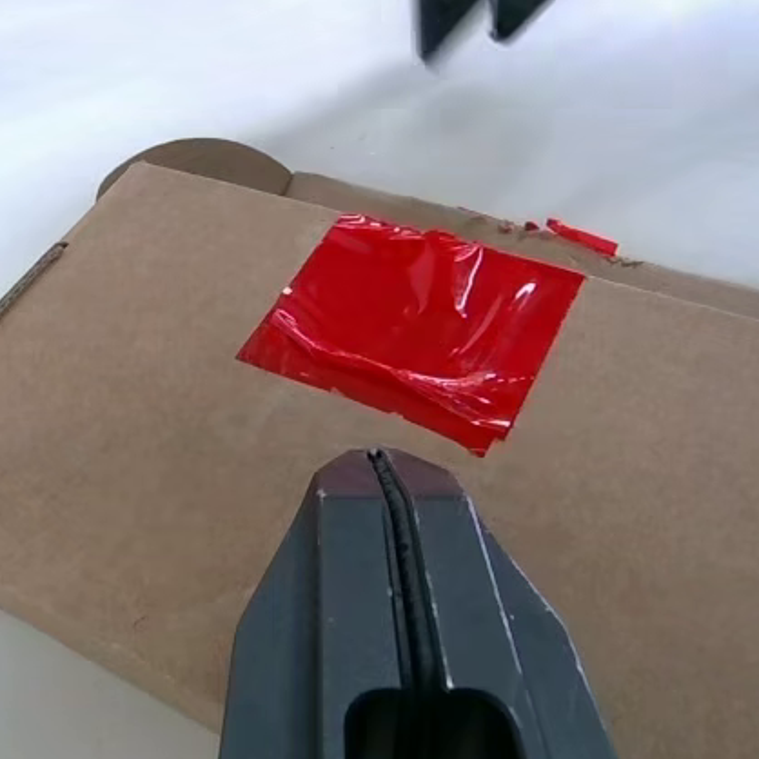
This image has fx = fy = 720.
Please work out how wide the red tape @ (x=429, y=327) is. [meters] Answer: roughly 0.046 meters
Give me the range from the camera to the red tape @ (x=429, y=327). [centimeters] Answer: roughly 12.3 centimeters
